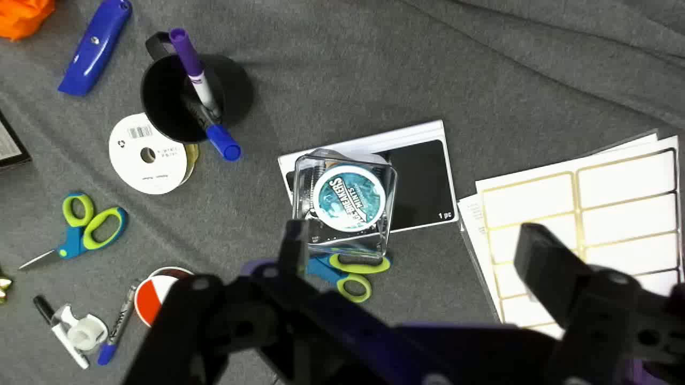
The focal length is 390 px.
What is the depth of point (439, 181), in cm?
47.0
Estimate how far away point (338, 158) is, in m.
0.421
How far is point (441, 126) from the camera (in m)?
0.450
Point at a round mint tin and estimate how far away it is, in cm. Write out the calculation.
Location: (348, 187)
Opposite edges: (313, 198), (385, 198)
Size in pixels = 385 - 313 = 72 px
True size: about 7.6 cm
Depth = focal length * true size / size in pixels = 390 * 7.6 / 72 = 41.2 cm
